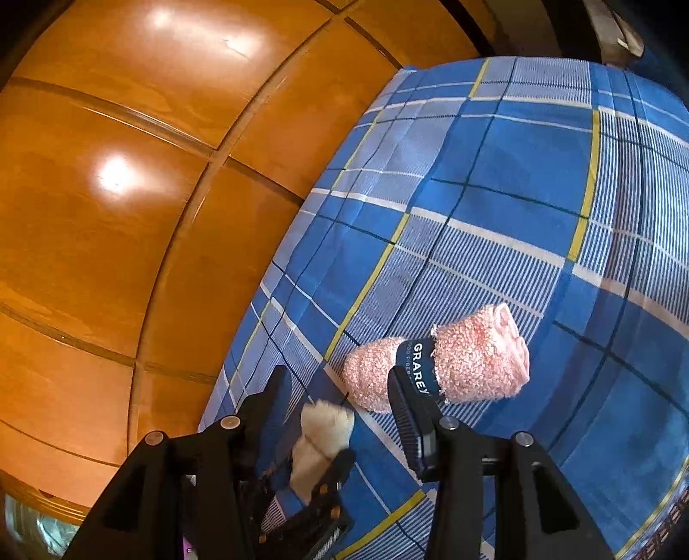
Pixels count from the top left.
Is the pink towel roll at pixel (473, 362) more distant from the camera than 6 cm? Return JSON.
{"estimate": true}
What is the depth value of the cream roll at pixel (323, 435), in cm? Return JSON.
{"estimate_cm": 21}
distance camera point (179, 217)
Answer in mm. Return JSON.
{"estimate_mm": 339}
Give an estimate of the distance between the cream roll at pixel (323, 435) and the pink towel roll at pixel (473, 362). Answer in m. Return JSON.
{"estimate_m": 0.15}
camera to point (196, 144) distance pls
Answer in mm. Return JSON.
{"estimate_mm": 304}
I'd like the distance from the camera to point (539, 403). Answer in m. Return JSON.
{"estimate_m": 0.11}
